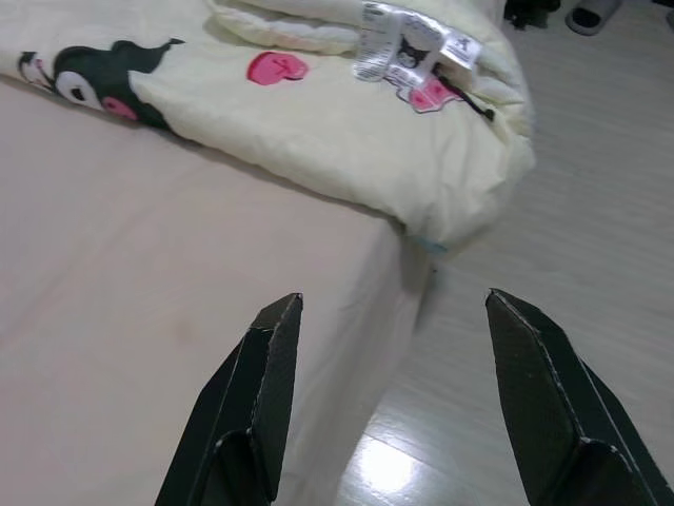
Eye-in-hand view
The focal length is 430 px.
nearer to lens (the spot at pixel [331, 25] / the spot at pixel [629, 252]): The spot at pixel [331, 25]
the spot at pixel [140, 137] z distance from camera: 0.54 m
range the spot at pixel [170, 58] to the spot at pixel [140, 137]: 0.11 m
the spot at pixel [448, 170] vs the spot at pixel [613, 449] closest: The spot at pixel [613, 449]
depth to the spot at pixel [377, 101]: 0.50 m
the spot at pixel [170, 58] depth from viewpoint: 0.53 m
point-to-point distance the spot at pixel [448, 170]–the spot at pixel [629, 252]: 0.67 m
